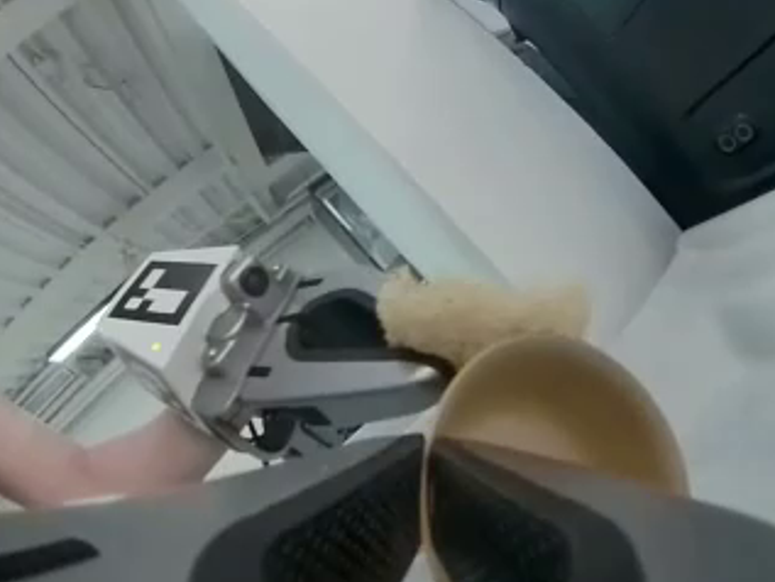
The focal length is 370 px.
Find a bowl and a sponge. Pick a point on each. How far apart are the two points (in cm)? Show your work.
Bowl: pixel (568, 412), depth ≈ 14.1 cm
Sponge: pixel (477, 306), depth ≈ 12.7 cm
Difference across the image ≈ 6.1 cm
Depth difference = 14.1 - 12.7 = 1.4 cm
Total distance = √(difference across the image² + depth difference²) = √(6.1² + 1.4²) = 6.3 cm
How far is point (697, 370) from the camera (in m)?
0.25
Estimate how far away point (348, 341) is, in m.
0.21
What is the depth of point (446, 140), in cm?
39.2
